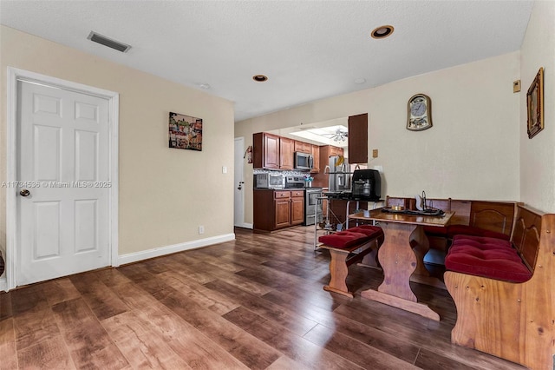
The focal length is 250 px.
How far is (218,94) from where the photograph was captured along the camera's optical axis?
13.4 ft

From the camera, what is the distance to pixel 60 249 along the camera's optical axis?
2721mm

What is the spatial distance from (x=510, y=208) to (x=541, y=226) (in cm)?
161

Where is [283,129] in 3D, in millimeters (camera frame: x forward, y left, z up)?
(5230, -116, 1138)

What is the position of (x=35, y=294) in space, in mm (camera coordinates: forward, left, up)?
(2312, 2215, -994)

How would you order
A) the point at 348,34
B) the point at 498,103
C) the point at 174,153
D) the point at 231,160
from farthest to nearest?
the point at 231,160
the point at 174,153
the point at 498,103
the point at 348,34

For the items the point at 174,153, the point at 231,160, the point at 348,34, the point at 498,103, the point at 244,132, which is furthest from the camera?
the point at 244,132

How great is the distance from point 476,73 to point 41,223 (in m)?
5.12

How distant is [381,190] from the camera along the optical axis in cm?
375

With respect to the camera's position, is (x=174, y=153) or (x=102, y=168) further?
(x=174, y=153)

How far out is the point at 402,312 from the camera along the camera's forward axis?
6.60ft

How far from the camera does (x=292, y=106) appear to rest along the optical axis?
4.83 meters

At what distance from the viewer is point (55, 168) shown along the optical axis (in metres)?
2.67

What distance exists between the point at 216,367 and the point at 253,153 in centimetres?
437

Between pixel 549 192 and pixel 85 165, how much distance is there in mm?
4185

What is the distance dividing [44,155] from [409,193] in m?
4.34

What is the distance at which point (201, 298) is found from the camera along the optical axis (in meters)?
2.22

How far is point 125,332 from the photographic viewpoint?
172 cm

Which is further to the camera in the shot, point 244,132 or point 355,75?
point 244,132

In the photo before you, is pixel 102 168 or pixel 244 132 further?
pixel 244 132

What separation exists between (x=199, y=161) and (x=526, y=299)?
379 centimetres

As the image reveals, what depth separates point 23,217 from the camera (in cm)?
249

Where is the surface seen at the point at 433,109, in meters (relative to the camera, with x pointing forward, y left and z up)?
(3.31, -2.04, 0.98)
